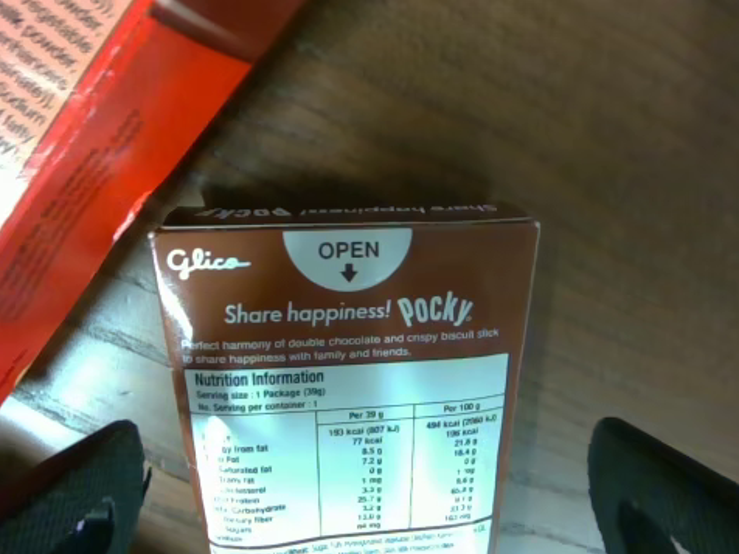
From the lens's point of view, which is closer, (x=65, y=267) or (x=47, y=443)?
(x=65, y=267)

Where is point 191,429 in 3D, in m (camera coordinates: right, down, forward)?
(-0.038, 0.033, 0.107)

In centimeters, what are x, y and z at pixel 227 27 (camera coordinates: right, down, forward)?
(-2.4, -4.2, 8.3)

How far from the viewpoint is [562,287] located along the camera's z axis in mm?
135

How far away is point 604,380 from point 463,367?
6.1 centimetres

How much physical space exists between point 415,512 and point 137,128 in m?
0.10

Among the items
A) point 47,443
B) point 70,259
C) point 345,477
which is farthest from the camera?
point 47,443

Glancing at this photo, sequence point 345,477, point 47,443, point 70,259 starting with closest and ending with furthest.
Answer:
1. point 70,259
2. point 345,477
3. point 47,443

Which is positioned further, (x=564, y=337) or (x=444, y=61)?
(x=564, y=337)

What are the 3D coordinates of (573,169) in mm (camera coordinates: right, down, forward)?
(50, -26, 125)

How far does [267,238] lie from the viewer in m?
0.10

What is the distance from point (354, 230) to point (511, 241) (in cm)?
3.2

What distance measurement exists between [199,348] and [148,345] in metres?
0.04

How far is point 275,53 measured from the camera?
0.11m

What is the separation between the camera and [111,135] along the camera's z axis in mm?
80

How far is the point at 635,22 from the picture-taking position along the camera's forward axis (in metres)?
0.12

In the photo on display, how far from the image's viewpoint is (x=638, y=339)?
143 mm

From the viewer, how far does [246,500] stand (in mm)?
114

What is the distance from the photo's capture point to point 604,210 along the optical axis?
0.13 m

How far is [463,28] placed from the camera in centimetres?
11.2

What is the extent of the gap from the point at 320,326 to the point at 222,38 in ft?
0.18

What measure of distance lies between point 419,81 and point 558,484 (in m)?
0.13

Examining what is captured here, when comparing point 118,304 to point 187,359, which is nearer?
point 187,359
